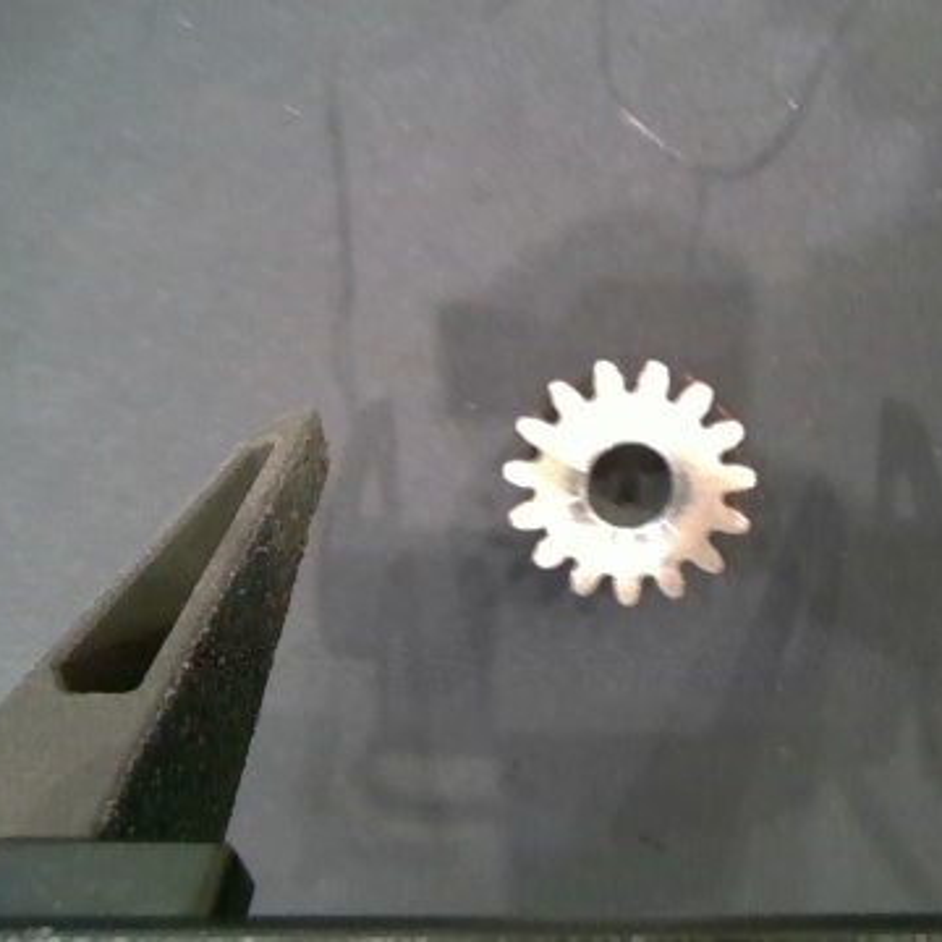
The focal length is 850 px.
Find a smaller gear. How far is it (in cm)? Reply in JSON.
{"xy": [626, 480], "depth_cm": 15.7}
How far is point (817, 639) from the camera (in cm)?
16.9
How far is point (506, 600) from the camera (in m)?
0.171
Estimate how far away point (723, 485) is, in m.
0.145
